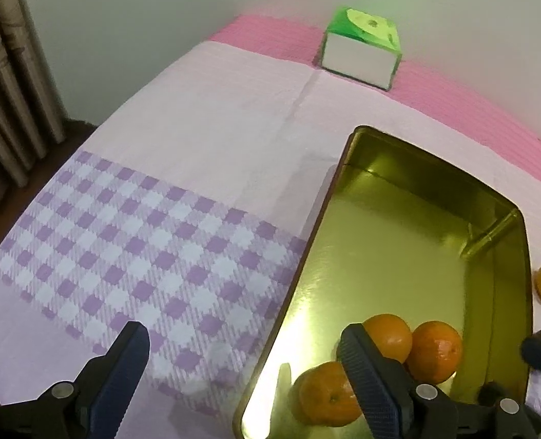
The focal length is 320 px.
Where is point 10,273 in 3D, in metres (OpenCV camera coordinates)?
(-0.198, 0.038, 0.179)

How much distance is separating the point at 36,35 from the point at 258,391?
1023 mm

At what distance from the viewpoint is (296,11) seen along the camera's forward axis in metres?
0.438

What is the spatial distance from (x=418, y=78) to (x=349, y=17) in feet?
0.457

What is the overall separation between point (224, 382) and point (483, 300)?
0.713 feet

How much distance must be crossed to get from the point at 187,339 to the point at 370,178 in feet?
0.659

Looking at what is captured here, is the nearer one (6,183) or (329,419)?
(329,419)

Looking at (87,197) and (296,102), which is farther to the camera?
(296,102)

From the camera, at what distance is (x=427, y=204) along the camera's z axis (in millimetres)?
264

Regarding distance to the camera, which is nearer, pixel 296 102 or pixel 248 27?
pixel 296 102

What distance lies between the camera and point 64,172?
23.6 centimetres

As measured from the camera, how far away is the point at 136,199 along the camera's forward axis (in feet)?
0.754

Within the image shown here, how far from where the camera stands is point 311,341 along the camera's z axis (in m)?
0.187

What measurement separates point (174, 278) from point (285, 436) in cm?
12.3

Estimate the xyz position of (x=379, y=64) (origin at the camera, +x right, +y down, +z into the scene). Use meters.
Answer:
(0.138, -0.193, 0.342)

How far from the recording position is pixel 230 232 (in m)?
0.224

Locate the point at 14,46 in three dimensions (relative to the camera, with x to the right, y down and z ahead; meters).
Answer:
(-0.693, -0.511, 0.561)

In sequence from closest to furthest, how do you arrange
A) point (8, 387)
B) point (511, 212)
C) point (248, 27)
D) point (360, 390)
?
point (360, 390)
point (8, 387)
point (511, 212)
point (248, 27)

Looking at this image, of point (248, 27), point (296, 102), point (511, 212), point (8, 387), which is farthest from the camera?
point (248, 27)

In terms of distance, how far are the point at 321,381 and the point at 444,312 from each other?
12.4 cm

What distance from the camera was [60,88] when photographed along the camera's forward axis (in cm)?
77.6

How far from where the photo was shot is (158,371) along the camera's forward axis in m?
0.165

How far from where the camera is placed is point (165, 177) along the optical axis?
0.244 m
